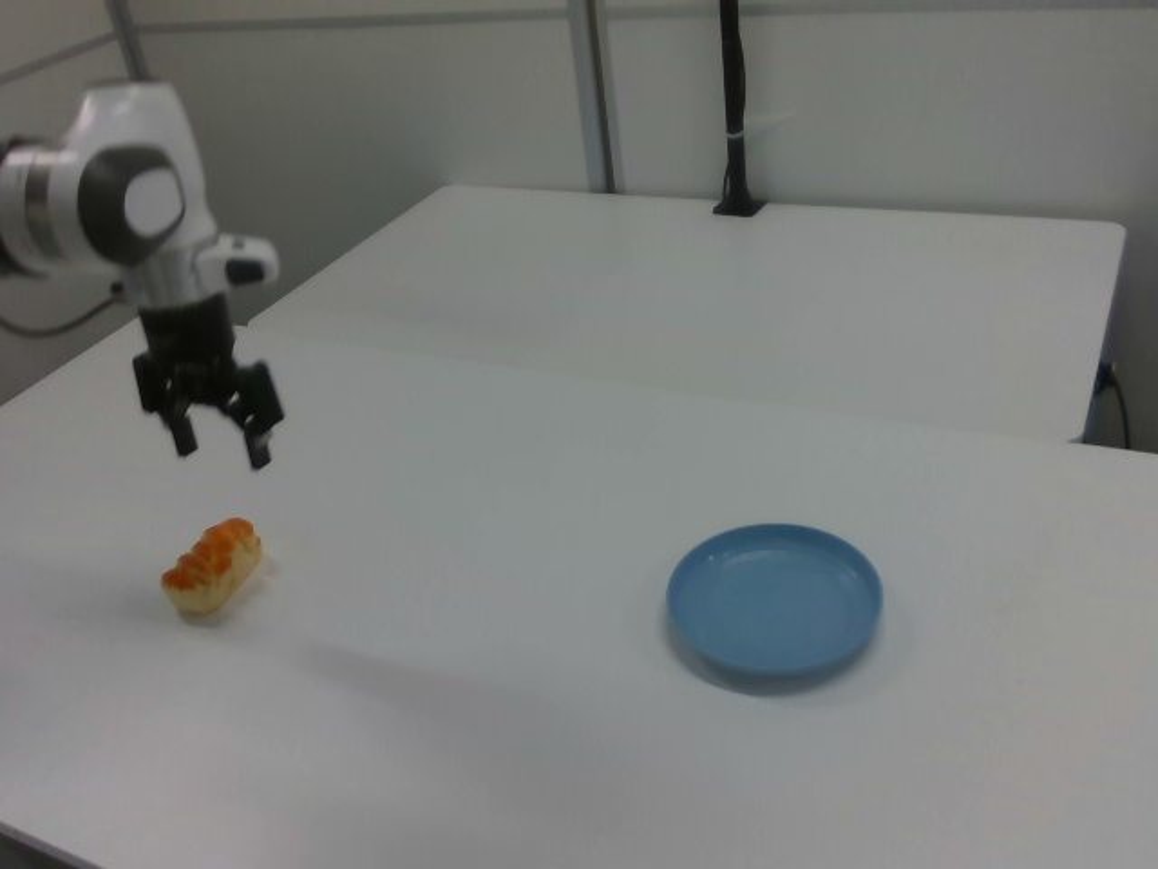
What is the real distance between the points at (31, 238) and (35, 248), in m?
0.009
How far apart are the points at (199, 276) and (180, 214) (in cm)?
6.9
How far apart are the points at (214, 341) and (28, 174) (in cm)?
21.1
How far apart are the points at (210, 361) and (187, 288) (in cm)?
7.6
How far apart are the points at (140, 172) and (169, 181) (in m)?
0.032
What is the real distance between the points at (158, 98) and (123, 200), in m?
0.112
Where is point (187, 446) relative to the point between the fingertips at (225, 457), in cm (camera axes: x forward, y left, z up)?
1.3, 4.1, 1.0
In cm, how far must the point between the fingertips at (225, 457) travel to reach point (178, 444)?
4.8
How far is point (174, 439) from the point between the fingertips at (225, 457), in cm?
5.3
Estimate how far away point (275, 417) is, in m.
1.000
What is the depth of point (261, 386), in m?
0.985
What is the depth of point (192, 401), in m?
1.017
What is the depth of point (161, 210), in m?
0.854
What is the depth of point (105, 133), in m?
0.837
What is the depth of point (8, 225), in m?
0.814
